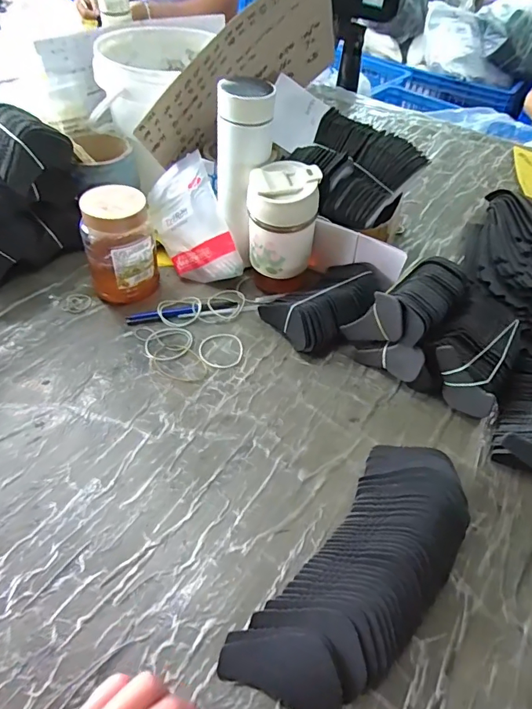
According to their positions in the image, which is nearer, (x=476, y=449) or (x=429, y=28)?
(x=476, y=449)

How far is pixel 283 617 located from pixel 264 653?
0.085 ft

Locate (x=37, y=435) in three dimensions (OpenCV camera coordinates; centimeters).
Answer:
(-22.6, 8.0, 44.6)

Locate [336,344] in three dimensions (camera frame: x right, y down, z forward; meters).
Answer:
(0.086, -0.012, 0.548)

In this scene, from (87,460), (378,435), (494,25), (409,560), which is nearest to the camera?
(409,560)

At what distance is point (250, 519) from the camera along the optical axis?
0.404m

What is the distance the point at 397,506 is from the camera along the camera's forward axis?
0.393 meters

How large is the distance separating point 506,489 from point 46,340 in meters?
0.525

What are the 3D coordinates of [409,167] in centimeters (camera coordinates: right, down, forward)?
(18.5, -24.1, 58.1)

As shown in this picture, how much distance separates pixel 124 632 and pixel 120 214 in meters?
0.413

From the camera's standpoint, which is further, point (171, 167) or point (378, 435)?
point (171, 167)

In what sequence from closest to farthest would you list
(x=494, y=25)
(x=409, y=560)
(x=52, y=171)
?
(x=409, y=560) → (x=52, y=171) → (x=494, y=25)

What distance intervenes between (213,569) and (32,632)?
0.452ft

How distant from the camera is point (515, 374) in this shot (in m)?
0.507

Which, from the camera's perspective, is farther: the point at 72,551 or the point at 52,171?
the point at 52,171

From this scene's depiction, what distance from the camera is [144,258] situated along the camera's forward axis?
553 millimetres

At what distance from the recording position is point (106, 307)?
579mm

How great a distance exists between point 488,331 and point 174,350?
0.356m

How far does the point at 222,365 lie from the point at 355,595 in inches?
10.87

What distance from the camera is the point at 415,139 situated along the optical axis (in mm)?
975

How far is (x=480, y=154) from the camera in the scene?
943 millimetres

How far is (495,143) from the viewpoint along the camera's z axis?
982mm

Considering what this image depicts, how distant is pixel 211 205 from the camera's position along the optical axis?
1.961ft
